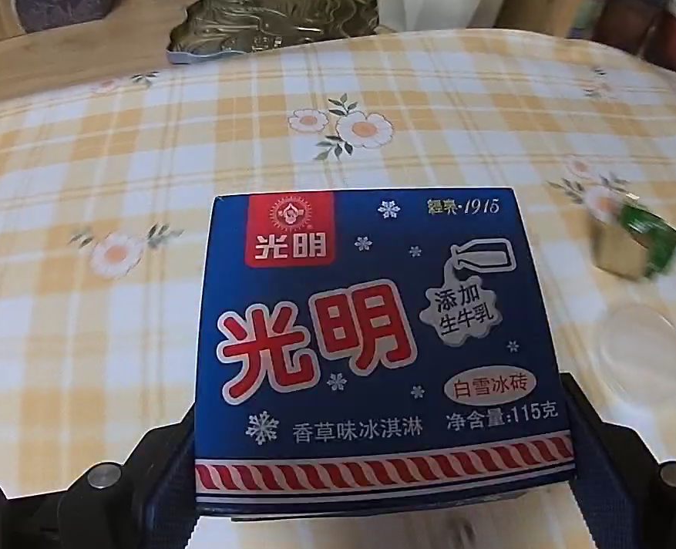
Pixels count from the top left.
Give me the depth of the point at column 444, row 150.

30.4 cm.

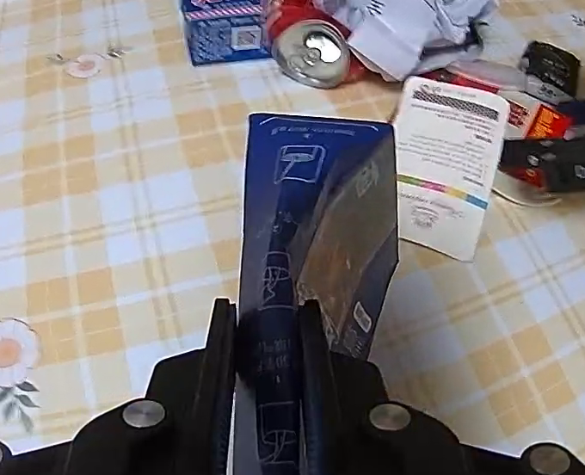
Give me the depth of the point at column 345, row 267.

14.1 cm.

